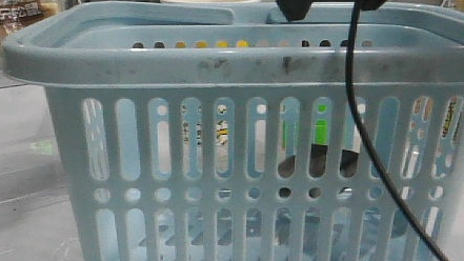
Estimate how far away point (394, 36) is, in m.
0.47
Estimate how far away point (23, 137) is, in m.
0.69
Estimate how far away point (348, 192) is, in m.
0.32
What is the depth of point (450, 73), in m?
0.27
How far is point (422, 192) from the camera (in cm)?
32.7
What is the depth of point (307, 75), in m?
0.27
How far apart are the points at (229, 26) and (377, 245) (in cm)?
24.5
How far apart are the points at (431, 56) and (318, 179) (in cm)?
9.5
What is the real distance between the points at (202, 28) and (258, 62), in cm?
22.1
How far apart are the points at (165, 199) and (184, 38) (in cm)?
20.4
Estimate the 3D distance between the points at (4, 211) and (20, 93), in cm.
45.1
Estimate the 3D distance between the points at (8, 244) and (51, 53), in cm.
23.3
